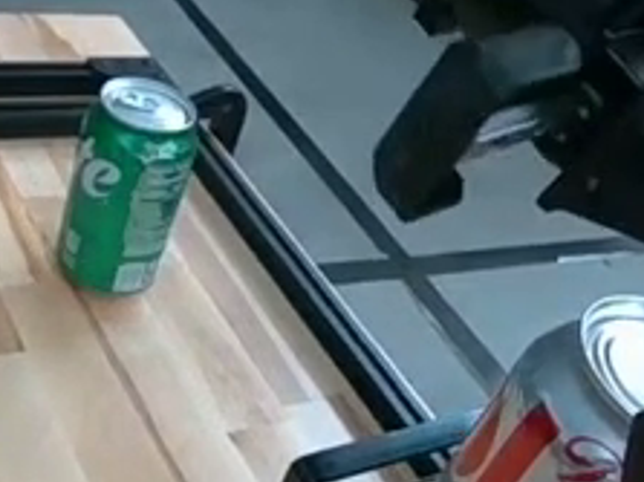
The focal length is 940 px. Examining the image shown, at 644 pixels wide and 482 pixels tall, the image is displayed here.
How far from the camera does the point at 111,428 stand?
48.6 cm

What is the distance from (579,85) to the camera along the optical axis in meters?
0.264

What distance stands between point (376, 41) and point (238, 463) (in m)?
2.724

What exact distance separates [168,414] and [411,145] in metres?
0.309

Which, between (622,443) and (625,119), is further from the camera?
(625,119)

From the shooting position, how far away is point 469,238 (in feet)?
7.801

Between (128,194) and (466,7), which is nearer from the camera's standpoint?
(466,7)

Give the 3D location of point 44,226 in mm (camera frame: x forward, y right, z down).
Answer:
(595, -180, -9)

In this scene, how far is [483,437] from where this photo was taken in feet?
0.746

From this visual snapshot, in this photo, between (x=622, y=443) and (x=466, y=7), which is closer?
(x=622, y=443)

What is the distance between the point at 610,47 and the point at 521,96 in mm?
46

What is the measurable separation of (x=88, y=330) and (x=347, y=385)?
16.1 centimetres

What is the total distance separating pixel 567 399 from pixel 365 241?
1.986 m

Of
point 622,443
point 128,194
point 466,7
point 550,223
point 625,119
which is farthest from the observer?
point 550,223

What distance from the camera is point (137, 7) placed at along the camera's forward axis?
2.758m

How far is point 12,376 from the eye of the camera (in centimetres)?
48.9

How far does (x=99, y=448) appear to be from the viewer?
47.3cm

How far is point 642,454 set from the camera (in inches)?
4.22

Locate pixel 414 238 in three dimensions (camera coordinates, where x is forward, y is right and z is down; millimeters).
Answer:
(2290, 214, -4)

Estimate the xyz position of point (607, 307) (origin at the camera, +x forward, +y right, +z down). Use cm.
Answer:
(23.1, 6.7, 1.6)

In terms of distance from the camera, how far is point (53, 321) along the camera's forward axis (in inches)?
20.97

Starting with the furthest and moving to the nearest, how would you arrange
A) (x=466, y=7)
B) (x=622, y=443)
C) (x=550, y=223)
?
(x=550, y=223) → (x=466, y=7) → (x=622, y=443)

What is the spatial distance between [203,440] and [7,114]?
300mm
